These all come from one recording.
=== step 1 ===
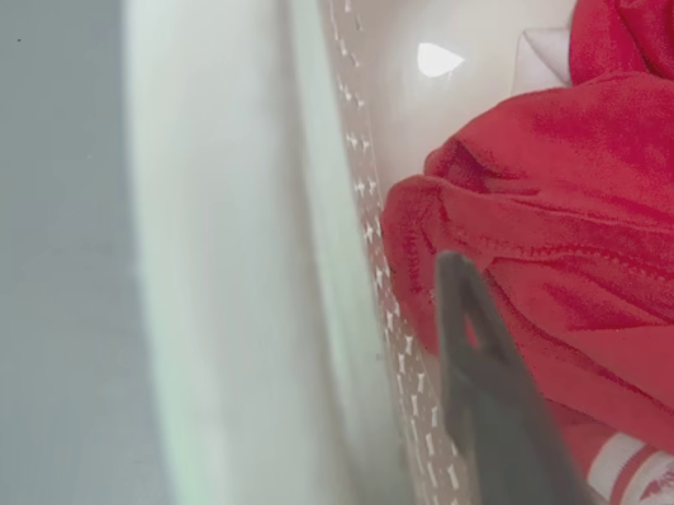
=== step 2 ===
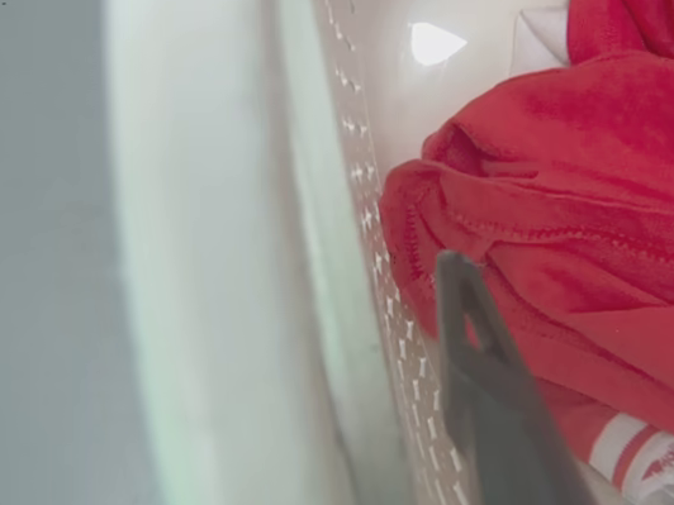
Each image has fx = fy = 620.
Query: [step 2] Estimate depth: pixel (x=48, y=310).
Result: The camera is 43.9 centimeters from pixel (x=48, y=310).
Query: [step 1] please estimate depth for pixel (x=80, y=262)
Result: It's 44.1 centimeters away.
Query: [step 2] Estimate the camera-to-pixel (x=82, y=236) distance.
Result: Looks like 43.9 centimeters.
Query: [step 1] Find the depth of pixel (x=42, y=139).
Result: Looks like 45.0 centimeters.
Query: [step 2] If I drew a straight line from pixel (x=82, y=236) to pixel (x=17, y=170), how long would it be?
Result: I get 6.5 centimeters.
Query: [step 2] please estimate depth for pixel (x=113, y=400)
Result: That's 43.2 centimeters.
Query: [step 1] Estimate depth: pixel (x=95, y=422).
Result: Its depth is about 43.1 centimeters.
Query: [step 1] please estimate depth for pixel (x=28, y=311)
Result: Around 44.0 centimeters.
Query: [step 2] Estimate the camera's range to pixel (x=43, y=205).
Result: I'd say 44.3 centimeters.
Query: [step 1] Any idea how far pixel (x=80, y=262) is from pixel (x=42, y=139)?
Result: 9.0 centimeters
